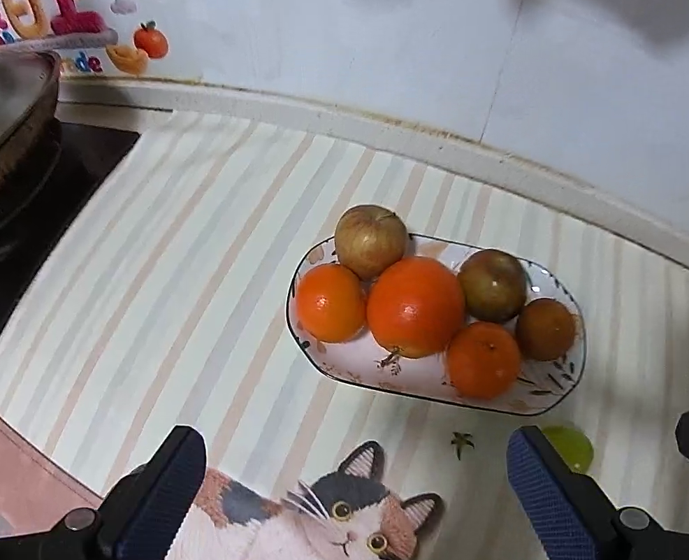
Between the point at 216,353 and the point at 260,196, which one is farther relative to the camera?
the point at 260,196

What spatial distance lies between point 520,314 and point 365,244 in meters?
0.148

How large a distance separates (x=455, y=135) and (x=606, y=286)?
241 millimetres

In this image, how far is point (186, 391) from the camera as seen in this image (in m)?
0.354

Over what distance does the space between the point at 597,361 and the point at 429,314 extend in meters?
0.203

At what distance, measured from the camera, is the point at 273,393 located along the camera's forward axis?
35.6cm

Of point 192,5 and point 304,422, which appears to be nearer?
point 304,422

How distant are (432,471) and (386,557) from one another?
0.267 feet

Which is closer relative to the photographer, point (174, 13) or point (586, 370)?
point (586, 370)

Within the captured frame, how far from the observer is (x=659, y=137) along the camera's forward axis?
0.339m

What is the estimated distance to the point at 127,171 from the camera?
1.621 ft

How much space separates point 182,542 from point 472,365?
278mm

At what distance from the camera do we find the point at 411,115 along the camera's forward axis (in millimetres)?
463

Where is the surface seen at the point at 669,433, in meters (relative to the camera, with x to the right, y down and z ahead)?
(0.336, 0.152, 0.328)

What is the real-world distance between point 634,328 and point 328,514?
1.206 ft

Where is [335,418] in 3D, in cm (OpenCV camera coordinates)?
(-0.8, 11.5, 34.5)

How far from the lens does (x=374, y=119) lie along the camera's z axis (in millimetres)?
477

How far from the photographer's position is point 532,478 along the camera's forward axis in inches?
3.49

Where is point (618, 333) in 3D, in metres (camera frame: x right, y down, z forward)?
(0.291, 0.053, 0.387)

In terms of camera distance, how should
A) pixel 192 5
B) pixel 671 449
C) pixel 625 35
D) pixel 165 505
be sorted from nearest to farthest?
pixel 165 505 < pixel 625 35 < pixel 671 449 < pixel 192 5

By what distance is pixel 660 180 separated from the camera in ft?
1.246

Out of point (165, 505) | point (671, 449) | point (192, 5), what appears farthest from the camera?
point (192, 5)

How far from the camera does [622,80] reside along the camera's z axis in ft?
1.032
